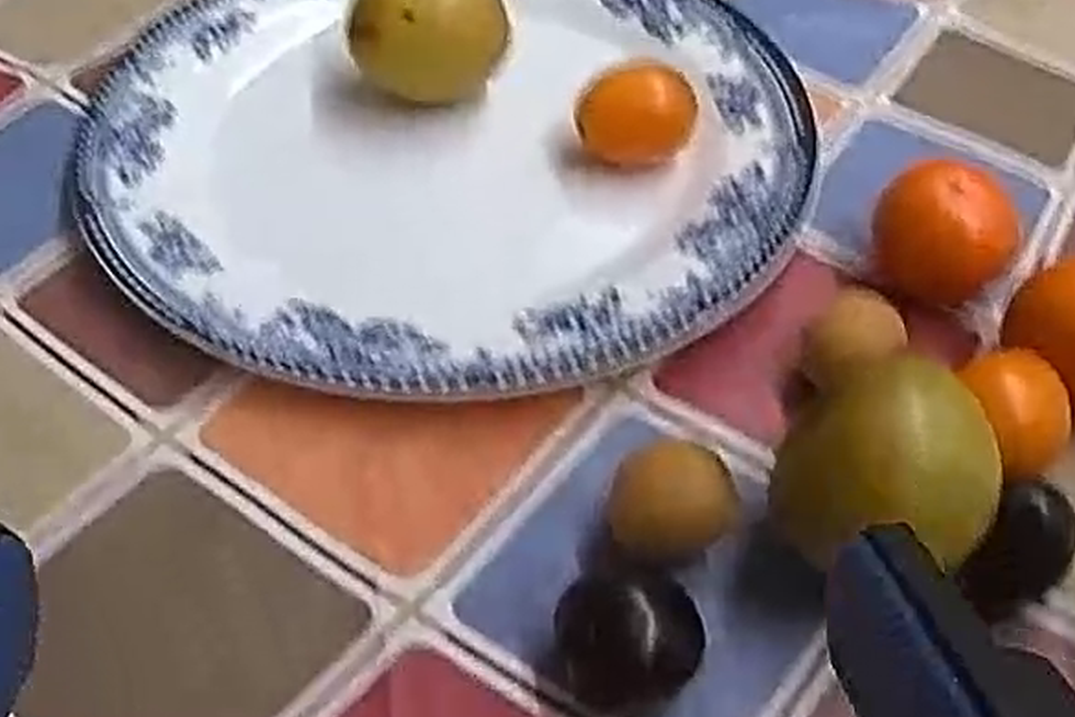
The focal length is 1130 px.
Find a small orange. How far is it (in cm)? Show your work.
Location: (638, 114)
Endpoints: (572, 114), (699, 114)
Apparent size = 699 − 572 = 127 px
Actual size ≈ 3.6 cm
Distance from the camera = focal length × actual size ÷ apparent size = 1130 × 3.6 ÷ 127 = 32.0 cm
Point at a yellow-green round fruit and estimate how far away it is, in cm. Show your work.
Location: (425, 26)
Endpoints: (344, 24), (511, 24)
Apparent size = 511 − 344 = 167 px
Actual size ≈ 4.9 cm
Distance from the camera = focal length × actual size ÷ apparent size = 1130 × 4.9 ÷ 167 = 33.2 cm
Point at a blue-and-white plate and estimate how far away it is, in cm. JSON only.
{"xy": [149, 254], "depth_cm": 29.3}
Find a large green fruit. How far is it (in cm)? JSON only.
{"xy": [886, 456], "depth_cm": 20.0}
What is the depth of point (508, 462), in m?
0.256
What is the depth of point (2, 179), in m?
0.341
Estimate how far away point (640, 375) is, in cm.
27.4
